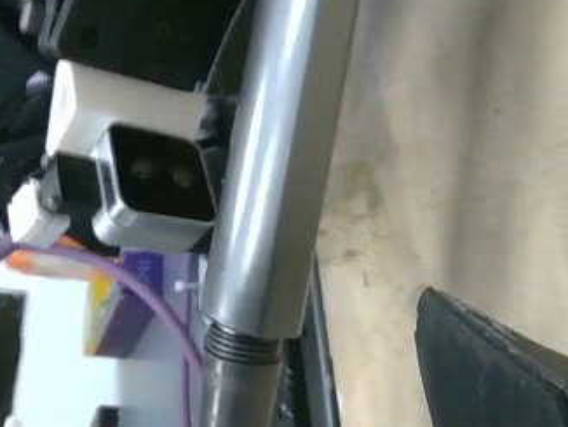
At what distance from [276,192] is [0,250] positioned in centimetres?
22.8

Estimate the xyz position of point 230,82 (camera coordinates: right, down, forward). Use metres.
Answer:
(-0.019, -0.046, 0.243)

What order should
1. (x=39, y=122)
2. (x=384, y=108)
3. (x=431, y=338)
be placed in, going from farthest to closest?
(x=39, y=122) → (x=384, y=108) → (x=431, y=338)

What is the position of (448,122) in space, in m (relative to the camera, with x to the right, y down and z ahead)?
(0.051, -0.028, 0.219)

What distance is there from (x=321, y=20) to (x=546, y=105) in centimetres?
6.0

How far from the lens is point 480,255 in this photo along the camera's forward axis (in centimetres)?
19.6

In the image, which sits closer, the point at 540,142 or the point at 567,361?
the point at 567,361

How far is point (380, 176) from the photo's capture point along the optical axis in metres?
0.258

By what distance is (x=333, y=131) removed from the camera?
0.569ft

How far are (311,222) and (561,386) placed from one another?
89 mm

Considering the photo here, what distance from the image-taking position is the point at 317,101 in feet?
0.559

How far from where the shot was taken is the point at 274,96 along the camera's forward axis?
172 millimetres

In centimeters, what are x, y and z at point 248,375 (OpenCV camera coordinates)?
(-0.9, 4.2, 17.7)

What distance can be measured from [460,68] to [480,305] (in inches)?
2.88

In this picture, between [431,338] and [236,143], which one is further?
[236,143]

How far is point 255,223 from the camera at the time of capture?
17.4cm

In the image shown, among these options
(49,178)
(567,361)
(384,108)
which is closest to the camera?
(567,361)

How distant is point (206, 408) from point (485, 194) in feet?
0.318

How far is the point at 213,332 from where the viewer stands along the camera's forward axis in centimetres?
18.3

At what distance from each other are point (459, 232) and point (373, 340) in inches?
2.43

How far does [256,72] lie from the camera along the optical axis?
0.580 ft

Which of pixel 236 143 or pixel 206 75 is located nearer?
pixel 236 143

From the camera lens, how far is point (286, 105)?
0.171 metres
